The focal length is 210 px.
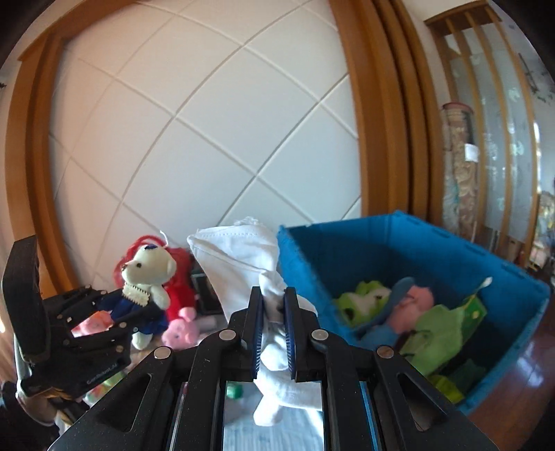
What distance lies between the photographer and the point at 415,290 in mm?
448

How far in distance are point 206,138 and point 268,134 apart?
0.243m

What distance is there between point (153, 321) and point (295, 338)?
0.162 meters

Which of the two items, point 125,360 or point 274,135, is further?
point 274,135

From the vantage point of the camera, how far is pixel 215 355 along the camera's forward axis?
6.5 centimetres

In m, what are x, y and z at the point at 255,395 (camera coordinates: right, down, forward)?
(-0.040, 0.369, 0.400)

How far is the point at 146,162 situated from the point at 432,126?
128.9 centimetres

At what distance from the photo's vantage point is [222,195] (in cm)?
82.5

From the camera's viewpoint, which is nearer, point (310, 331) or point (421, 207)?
point (310, 331)

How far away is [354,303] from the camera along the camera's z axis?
1.764 ft

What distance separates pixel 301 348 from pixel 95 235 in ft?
3.612

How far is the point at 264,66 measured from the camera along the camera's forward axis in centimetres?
67.7

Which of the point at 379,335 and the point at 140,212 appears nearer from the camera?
the point at 379,335

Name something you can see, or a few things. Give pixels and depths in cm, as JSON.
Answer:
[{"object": "pink pig plush", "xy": [180, 330], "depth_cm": 52.3}, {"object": "white cloth glove", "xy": [239, 253], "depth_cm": 14.1}, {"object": "crate", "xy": [364, 250], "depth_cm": 63.3}]

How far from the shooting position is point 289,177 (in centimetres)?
84.4

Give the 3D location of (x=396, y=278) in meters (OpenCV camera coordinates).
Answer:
(0.400, 0.135, 0.605)

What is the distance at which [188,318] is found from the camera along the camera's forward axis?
534mm

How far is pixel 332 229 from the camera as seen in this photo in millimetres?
608
